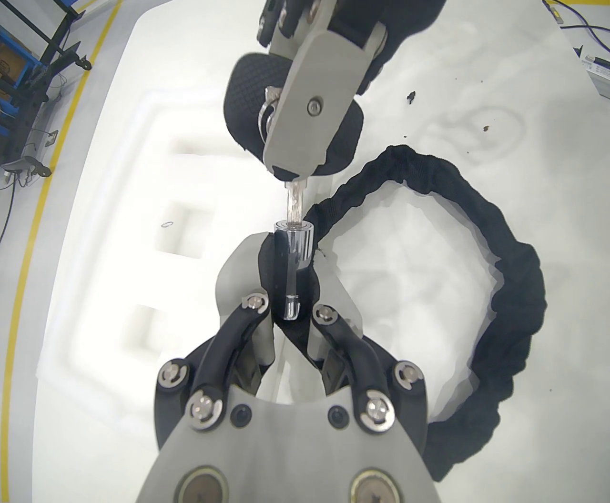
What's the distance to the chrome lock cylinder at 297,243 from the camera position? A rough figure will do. About 4 inches.
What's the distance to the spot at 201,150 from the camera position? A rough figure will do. About 9 inches.
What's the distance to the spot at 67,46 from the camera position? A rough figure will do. About 75 inches.
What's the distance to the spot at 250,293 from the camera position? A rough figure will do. About 4 inches.
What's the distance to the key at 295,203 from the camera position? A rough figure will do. About 4 inches.
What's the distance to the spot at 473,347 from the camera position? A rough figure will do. About 6 inches.
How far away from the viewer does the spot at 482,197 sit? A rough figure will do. Maybe 7 inches.
